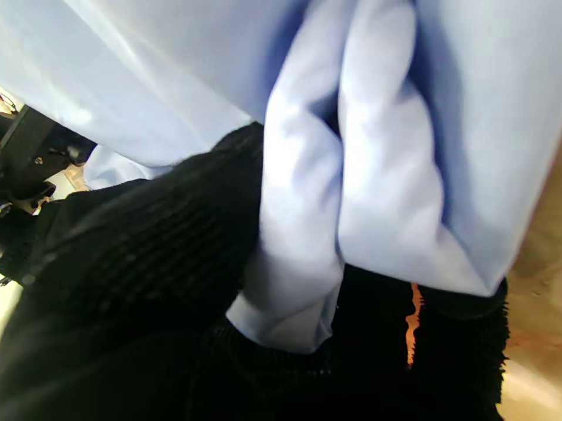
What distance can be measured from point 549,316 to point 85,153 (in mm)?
229

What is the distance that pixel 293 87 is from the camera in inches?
2.49

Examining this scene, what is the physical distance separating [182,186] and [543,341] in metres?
0.13

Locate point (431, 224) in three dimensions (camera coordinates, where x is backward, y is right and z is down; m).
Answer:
(-0.065, 0.030, 0.003)

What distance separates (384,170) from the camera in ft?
0.21

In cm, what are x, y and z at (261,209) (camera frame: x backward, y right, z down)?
(-6.8, -0.4, 0.0)

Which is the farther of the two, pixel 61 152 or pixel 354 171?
pixel 61 152

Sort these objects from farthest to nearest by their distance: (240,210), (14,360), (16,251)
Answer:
(16,251), (240,210), (14,360)

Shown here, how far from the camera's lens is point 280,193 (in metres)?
0.07

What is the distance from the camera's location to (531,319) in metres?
0.11

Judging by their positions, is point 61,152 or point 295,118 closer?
point 295,118

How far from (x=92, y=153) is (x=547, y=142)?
0.20m

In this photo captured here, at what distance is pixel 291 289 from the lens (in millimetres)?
70

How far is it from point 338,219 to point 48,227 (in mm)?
161

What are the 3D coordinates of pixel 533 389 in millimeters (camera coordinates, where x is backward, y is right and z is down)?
(-126, 99, 71)

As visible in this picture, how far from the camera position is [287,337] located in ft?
0.25

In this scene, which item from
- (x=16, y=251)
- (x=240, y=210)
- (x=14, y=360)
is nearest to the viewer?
(x=14, y=360)

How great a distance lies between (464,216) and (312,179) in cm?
3.5

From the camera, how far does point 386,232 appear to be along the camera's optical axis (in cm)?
6.5

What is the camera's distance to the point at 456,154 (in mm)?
67

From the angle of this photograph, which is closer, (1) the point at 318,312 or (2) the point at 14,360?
(2) the point at 14,360

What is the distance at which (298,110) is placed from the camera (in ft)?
0.21

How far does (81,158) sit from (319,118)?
177 mm
